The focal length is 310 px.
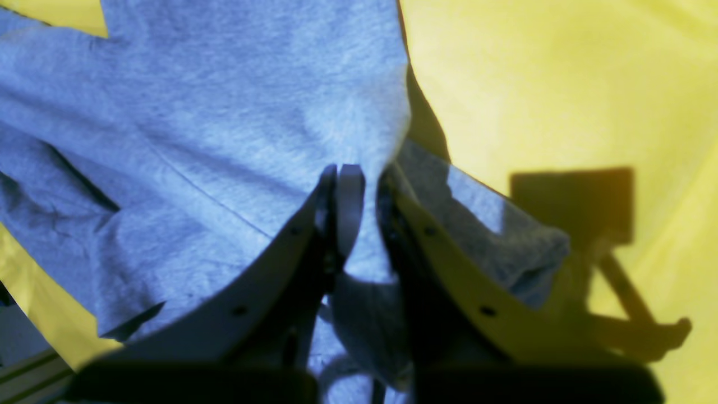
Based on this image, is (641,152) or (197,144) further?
(197,144)

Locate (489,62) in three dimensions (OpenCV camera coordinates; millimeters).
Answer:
(59, -64, 140)

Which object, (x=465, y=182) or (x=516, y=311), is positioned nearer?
(x=516, y=311)

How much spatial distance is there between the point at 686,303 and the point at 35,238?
396mm

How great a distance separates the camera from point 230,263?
18.6 cm

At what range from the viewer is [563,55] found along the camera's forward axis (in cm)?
13.1

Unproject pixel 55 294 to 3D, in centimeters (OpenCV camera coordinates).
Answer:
(-26.4, 8.0, 26.2)

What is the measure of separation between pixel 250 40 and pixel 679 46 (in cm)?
19.1

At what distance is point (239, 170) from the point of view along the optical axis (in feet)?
0.557

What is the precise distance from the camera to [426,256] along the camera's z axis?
0.076m

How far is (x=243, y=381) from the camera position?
3.8 centimetres

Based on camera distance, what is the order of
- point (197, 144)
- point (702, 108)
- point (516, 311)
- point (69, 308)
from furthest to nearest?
point (69, 308), point (197, 144), point (702, 108), point (516, 311)

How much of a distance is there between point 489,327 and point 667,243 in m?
0.133

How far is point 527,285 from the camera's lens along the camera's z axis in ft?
0.419

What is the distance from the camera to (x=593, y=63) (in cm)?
12.9

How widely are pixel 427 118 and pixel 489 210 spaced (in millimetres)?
53

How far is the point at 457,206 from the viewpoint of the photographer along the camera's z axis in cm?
13.8

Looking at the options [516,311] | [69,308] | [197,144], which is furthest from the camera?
[69,308]

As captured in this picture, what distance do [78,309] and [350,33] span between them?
306 millimetres

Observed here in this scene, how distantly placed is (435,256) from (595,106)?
0.113 metres

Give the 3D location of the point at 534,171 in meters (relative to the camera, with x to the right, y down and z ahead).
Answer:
(0.080, -0.014, 0.141)

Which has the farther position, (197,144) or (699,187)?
(197,144)

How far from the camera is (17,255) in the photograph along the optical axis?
274 millimetres
